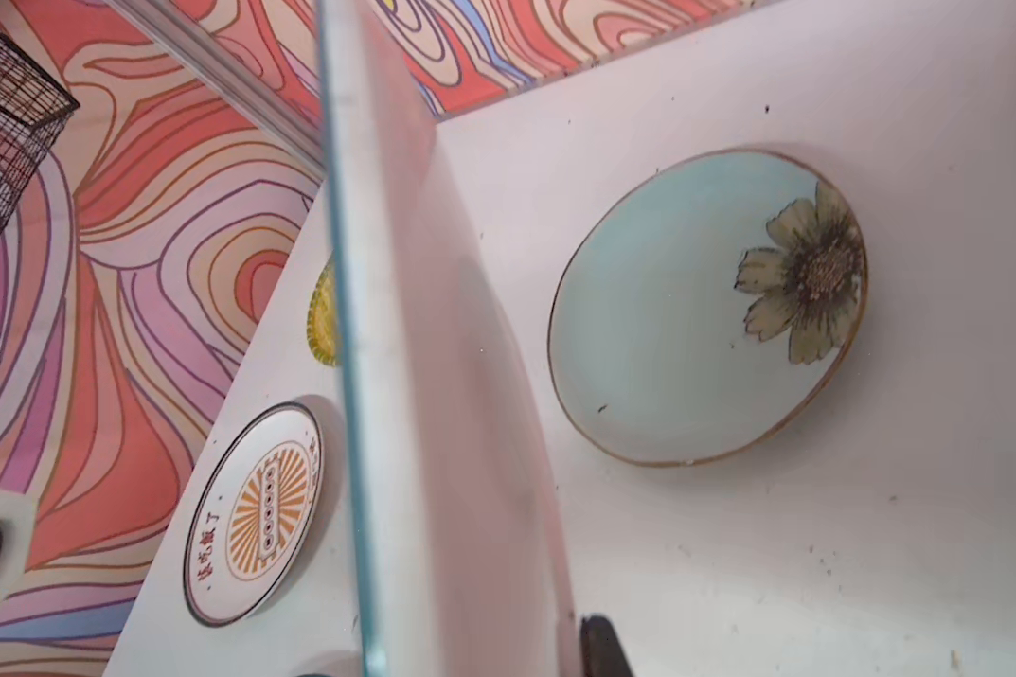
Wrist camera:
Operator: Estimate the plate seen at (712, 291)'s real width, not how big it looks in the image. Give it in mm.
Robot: 200 mm
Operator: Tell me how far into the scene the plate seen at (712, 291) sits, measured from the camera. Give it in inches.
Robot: 15.8 in
